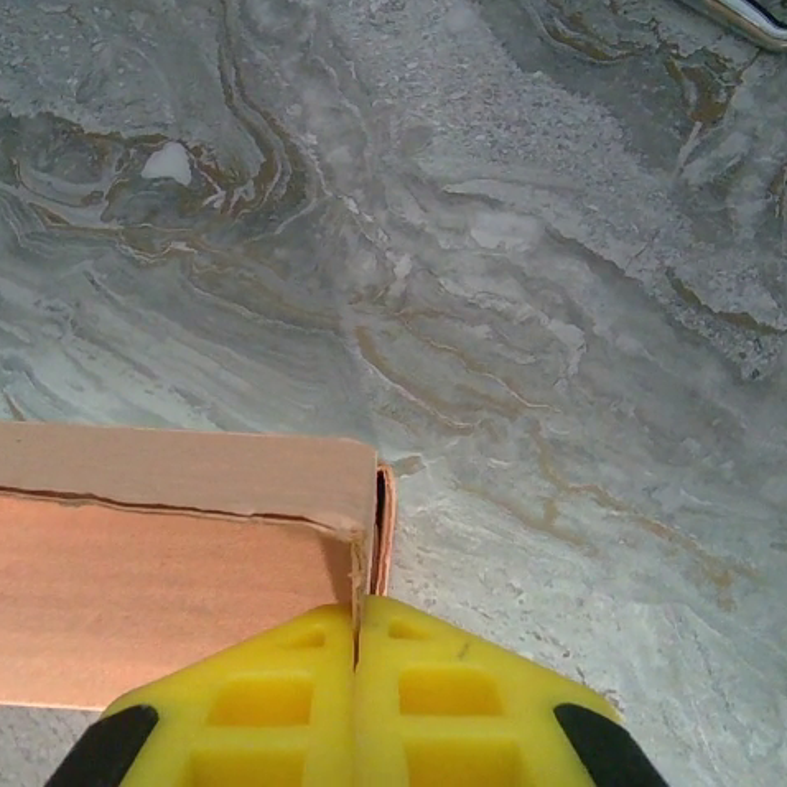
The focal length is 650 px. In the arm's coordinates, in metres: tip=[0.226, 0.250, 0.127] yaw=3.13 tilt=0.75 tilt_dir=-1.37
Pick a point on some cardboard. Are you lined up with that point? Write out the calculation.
Cardboard: at (10, 563)
Spot straight below the gripper: (424, 606)
Error right in the picture ≈ -0.051 m
Error up in the picture ≈ 0.010 m
Picture right, in the arm's axes = (cos(yaw), sin(yaw)) = (cos(3.13), sin(3.13)) = (-1.000, 0.012)
Picture up, in the arm's axes = (-sin(yaw), cos(yaw)) = (-0.012, -1.000)
Move = error right × picture right + error up × picture up = -0.051 × (-1.000, 0.012) + 0.010 × (-0.012, -1.000) = (0.051, -0.011) m
Goal = tip + move = (0.226, 0.250) + (0.051, -0.011) = (0.277, 0.239) m
Length of the move = √(0.051² + (-0.011)²) = 0.052 m
Lined up (within 0.02 m)? 0.052 ≥ 0.02, so no
